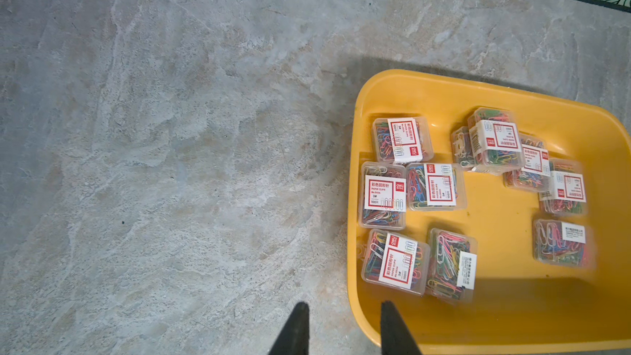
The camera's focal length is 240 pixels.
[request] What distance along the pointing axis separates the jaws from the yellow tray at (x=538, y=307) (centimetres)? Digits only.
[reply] 14
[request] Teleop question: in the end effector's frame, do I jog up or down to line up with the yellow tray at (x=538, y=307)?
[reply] down
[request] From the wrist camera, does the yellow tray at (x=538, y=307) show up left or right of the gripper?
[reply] right
